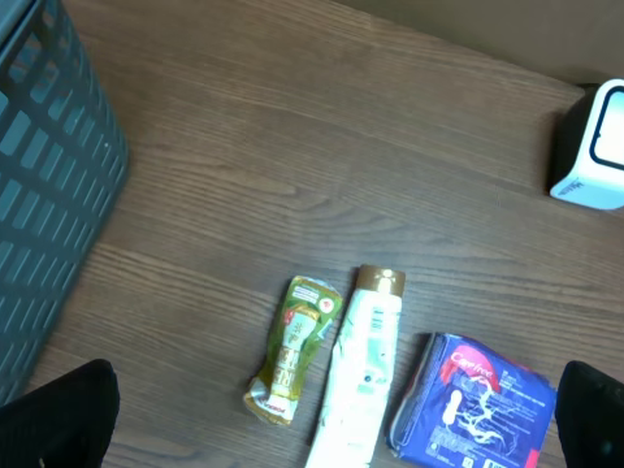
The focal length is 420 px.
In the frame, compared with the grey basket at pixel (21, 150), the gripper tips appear lower.
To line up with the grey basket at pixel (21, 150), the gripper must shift left.
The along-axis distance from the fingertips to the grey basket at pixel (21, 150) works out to 18 cm.
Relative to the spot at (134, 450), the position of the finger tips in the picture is higher.
